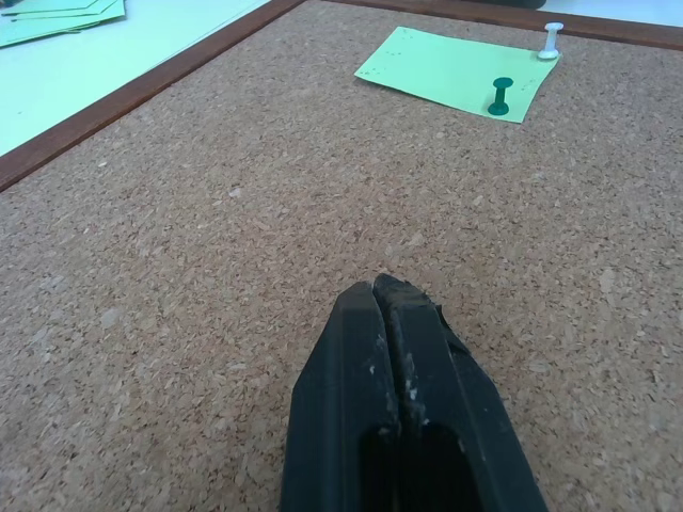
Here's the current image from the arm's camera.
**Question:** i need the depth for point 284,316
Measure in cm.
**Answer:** 10.7 cm

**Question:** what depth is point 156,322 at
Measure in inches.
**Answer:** 4.3 in

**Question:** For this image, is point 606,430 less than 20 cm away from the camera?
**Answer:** Yes

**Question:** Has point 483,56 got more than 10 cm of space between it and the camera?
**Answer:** Yes

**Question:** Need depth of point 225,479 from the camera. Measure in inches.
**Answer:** 3.3 in

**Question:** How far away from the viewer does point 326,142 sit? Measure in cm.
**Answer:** 15.3 cm

